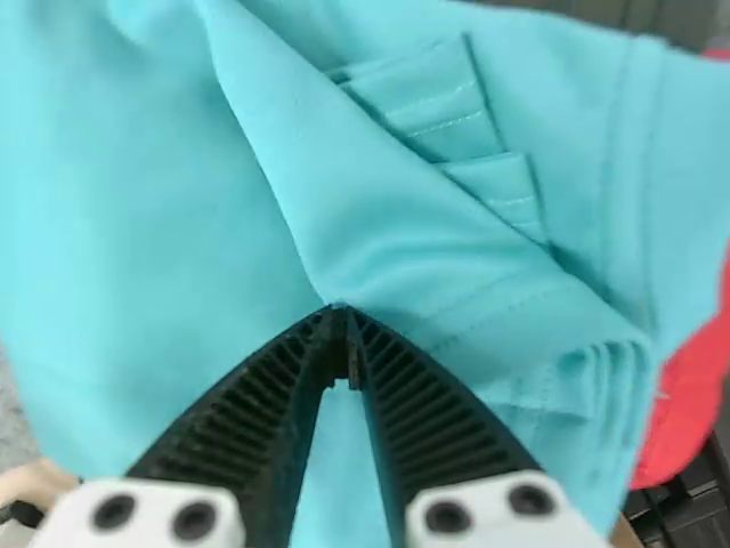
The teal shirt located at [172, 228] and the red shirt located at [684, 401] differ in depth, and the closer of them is the teal shirt.
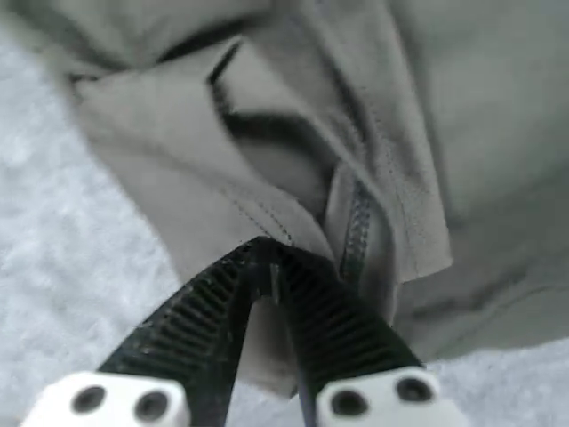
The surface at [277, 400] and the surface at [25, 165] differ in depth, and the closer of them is the surface at [25, 165].
